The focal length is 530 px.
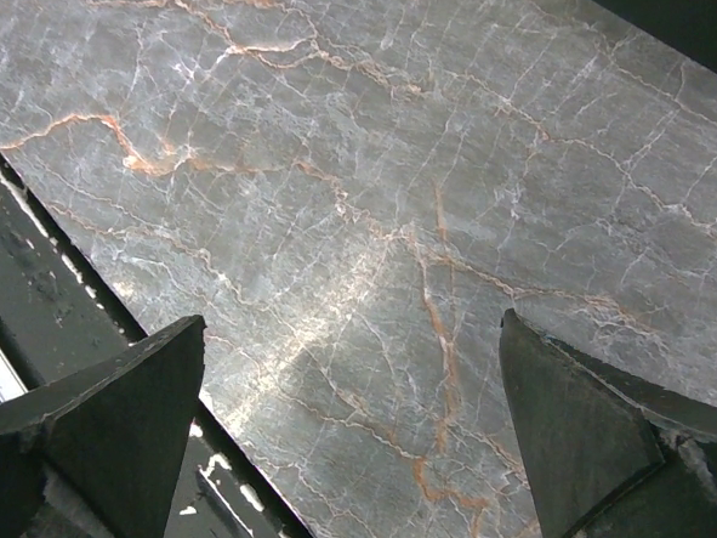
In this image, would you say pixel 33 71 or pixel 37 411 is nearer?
pixel 37 411

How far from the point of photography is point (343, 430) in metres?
0.180

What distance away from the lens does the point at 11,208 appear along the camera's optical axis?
0.238m

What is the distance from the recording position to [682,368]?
0.523ft

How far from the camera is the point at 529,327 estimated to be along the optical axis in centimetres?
13.0

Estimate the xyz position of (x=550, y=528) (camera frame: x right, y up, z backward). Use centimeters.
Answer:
(4.1, -5.6, -11.2)

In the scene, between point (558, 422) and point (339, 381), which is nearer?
point (558, 422)

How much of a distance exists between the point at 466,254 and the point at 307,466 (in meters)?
0.092

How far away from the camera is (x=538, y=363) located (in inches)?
4.62

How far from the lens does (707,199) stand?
168 millimetres

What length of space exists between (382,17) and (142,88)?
112 mm

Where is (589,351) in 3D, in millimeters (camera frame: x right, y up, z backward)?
(73, -26, -167)

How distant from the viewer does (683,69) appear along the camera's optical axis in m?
0.178

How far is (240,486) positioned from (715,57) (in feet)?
0.656

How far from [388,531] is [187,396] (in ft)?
0.274

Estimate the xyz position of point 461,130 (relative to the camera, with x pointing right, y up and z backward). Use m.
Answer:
(0.038, 0.051, -0.193)

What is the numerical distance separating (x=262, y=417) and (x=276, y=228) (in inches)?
2.77

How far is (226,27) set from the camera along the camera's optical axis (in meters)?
0.231

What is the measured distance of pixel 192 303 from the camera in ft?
0.673

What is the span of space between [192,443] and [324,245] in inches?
3.46

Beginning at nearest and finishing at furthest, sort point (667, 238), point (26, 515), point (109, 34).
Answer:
point (26, 515), point (667, 238), point (109, 34)

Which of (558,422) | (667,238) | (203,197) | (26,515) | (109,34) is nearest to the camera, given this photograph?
(26,515)
